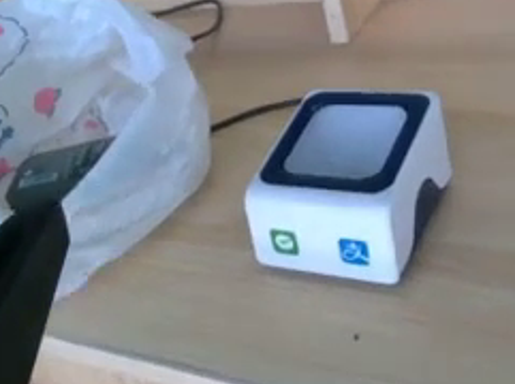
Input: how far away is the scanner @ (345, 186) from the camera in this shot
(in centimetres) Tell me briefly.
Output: From the viewpoint of this photo, the scanner @ (345, 186) is 37.8 cm away.
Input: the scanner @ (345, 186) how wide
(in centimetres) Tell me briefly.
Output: Width-wise, the scanner @ (345, 186) comes in at 10.9 cm.
